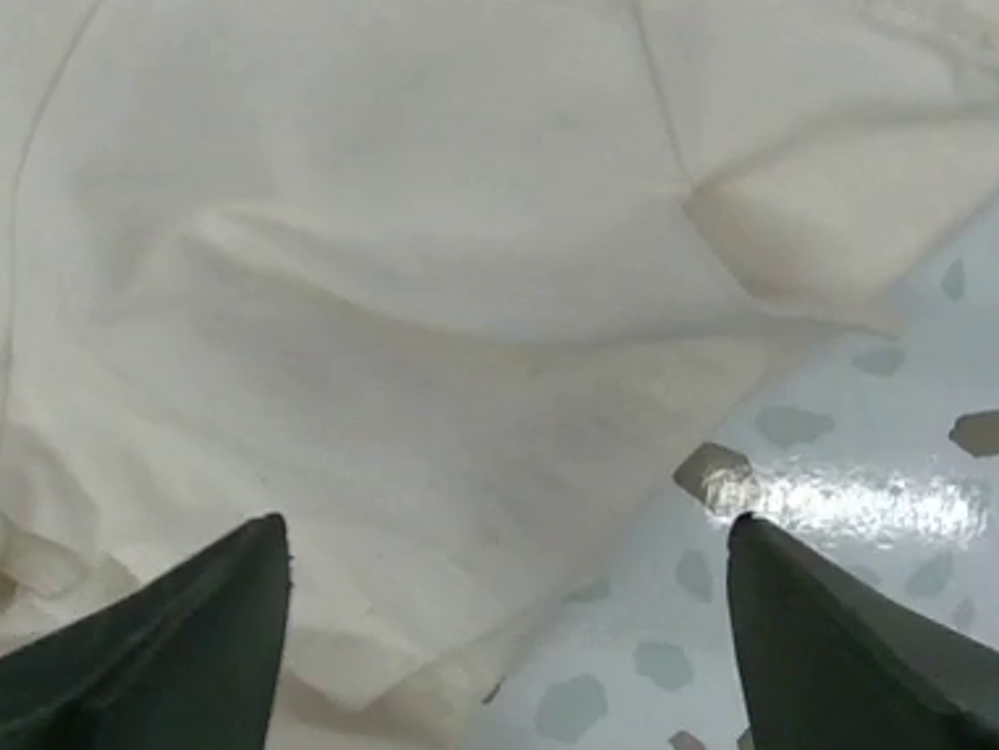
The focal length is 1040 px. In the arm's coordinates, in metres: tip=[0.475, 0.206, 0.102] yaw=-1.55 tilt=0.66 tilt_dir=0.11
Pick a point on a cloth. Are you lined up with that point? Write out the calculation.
Cloth: pixel (171, 156)
Going straight down, the gripper lands at: (539, 414)
Error right in the picture ≈ -0.081 m
Error up in the picture ≈ 0.058 m
Picture right, in the arm's axes = (cos(yaw), sin(yaw)) = (cos(-1.55), sin(-1.55)) = (0.021, -1.000)
Picture up, in the arm's axes = (-sin(yaw), cos(yaw)) = (1.000, 0.021)
Move = error right × picture right + error up × picture up = -0.081 × (0.021, -1.000) + 0.058 × (1.000, 0.021) = (0.056, 0.082) m
New position = tip + move = (0.475, 0.206) + (0.056, 0.082) = (0.531, 0.288) m
Distance to move = √(0.056² + 0.082²) = 0.099 m
Lined up (within 0.02 m)? 0.099 ≥ 0.02, so no
